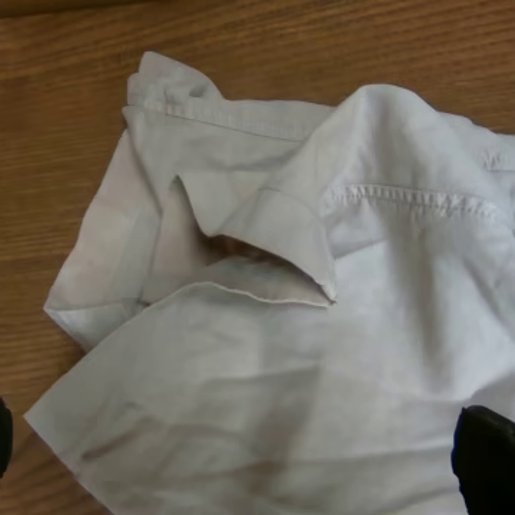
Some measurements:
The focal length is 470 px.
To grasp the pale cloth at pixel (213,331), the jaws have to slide left.
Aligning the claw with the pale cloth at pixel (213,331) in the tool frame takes 11 mm left and 69 mm down.
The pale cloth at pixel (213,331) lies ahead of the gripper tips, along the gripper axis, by 132 mm.
